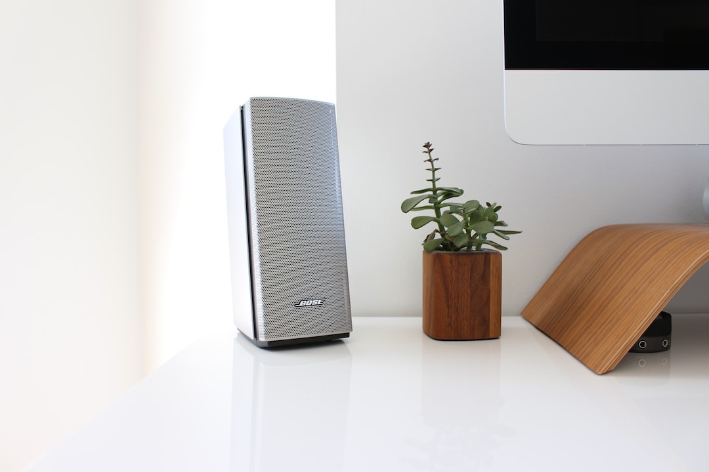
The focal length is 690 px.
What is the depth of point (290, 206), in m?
0.60
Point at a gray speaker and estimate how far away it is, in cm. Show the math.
Position in the image: (285, 223)
Endpoints: (277, 99), (294, 341)
Span in the image = √((294 − 277)² + (341 − 99)²) = 243 px
Real span ≈ 21.3 cm
Distance = focal length × real span ÷ span in the image = 690 × 21.3 ÷ 243 = 60.5 cm
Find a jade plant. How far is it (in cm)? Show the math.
Position in the image: (453, 216)
Endpoints: (414, 190), (503, 250)
Span in the image = √((503 − 414)² + (250 − 190)²) = 107 px
Real span ≈ 10.0 cm
Distance = focal length × real span ÷ span in the image = 690 × 10.0 ÷ 107 = 64.5 cm
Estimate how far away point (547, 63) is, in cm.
58.2
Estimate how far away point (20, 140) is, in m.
0.89
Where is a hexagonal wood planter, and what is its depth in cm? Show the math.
Position in the image: (462, 294)
Endpoints: (460, 339), (464, 252)
Span in the image = √((464 − 460)² + (339 − 252)²) = 87 px
Real span ≈ 8.1 cm
Distance = focal length × real span ÷ span in the image = 690 × 8.1 ÷ 87 = 64.2 cm
